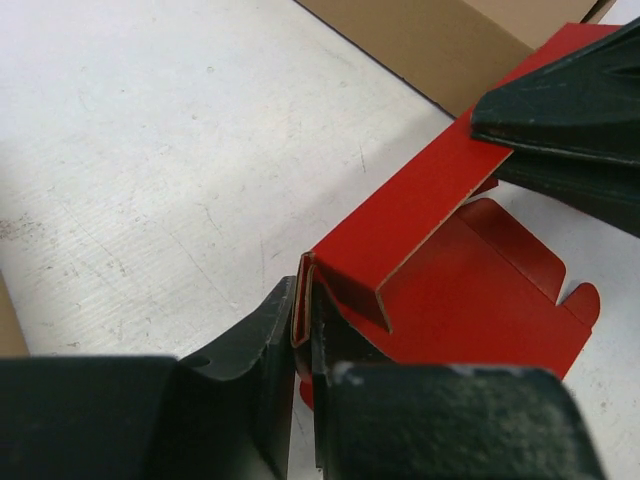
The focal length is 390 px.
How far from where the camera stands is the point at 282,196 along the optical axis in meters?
0.219

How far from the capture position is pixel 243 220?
0.686ft

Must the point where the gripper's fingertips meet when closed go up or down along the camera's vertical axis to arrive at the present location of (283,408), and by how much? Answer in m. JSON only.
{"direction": "down", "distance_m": 0.027}

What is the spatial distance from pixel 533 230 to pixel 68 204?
26.1 cm

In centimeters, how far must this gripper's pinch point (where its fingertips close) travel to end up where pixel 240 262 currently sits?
6.2

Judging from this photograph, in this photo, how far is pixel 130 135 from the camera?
21.6 cm

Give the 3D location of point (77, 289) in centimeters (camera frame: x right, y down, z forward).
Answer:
(-11.2, 2.1, 18.2)

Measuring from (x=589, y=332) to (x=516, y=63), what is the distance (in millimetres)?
155

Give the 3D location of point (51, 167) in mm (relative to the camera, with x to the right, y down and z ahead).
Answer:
(-138, -40, 202)

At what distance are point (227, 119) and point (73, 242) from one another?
106mm

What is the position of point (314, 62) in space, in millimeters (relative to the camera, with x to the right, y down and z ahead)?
(-2, -121, 260)

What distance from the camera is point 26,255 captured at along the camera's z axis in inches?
7.22

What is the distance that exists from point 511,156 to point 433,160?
2.5 cm

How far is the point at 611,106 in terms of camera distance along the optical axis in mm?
107

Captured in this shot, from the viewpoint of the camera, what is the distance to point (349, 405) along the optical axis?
0.031m

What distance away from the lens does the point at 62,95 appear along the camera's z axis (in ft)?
0.716

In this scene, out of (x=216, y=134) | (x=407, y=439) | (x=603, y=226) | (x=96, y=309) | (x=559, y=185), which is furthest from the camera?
(x=603, y=226)

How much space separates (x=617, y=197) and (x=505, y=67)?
5.33 inches

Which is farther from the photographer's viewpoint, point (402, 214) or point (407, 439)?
point (402, 214)

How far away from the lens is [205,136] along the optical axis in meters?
0.225

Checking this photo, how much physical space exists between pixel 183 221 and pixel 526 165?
0.517ft

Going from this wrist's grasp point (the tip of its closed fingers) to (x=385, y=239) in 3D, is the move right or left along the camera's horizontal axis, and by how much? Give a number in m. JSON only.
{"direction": "right", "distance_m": 0.026}

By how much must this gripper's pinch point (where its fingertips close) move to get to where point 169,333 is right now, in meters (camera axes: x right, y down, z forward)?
(-0.064, 0.024, 0.032)

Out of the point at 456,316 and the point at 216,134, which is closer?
the point at 456,316

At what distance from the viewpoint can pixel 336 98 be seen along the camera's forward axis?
252 mm

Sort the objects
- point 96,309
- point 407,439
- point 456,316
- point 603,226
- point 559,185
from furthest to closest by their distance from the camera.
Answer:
point 603,226, point 456,316, point 96,309, point 559,185, point 407,439

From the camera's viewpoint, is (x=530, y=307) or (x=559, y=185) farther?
(x=530, y=307)
